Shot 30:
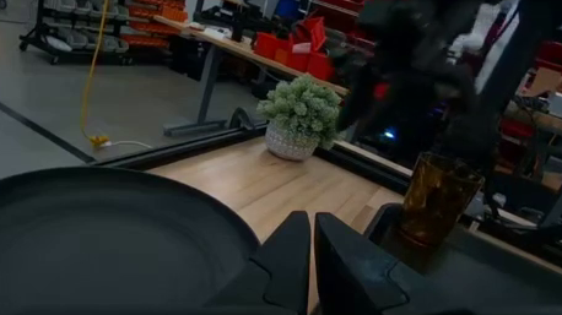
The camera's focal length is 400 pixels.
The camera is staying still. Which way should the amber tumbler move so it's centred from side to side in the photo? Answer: left
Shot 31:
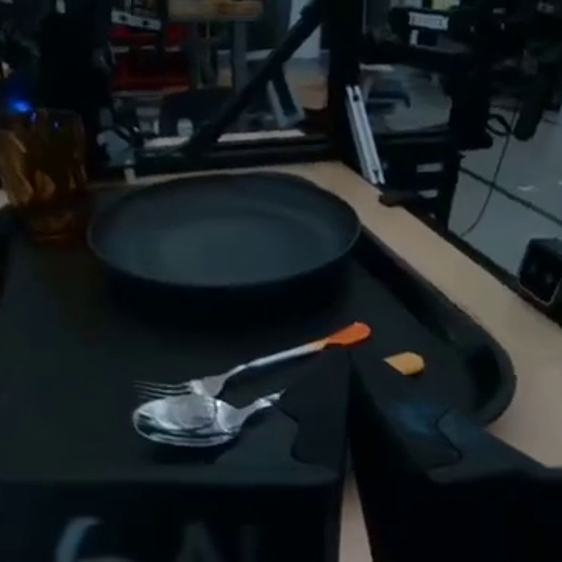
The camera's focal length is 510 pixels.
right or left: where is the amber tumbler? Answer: left
